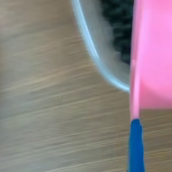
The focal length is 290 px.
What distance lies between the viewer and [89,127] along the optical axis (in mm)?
293

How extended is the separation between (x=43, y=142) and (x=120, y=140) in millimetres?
78

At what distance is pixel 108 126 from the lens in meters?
0.29

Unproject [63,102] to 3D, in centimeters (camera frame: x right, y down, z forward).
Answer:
(-2.1, 1.6, 29.3)

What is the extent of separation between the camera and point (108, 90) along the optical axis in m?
0.28

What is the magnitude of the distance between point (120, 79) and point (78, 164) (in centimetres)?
13.6

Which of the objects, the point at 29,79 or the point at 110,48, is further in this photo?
the point at 29,79

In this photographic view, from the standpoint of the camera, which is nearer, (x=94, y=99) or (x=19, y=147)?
(x=94, y=99)

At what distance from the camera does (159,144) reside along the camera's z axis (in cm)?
28.2

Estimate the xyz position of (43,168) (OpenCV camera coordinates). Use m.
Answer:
(-0.042, 0.086, 0.313)

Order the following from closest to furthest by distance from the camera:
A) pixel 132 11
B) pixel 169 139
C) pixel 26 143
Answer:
pixel 132 11 < pixel 169 139 < pixel 26 143

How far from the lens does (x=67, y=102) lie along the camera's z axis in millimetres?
292

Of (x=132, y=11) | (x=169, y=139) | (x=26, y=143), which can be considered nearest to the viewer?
(x=132, y=11)

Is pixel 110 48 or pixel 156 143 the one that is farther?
pixel 156 143

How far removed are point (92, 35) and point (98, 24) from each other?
0.56 inches

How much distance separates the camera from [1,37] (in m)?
0.29

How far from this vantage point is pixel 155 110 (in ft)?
0.90

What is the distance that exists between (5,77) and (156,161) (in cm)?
16.9

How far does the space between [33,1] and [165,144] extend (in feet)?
0.60

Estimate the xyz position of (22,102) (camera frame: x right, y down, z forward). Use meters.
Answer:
(-0.060, 0.017, 0.302)

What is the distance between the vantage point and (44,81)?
292 mm

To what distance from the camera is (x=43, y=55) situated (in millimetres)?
287
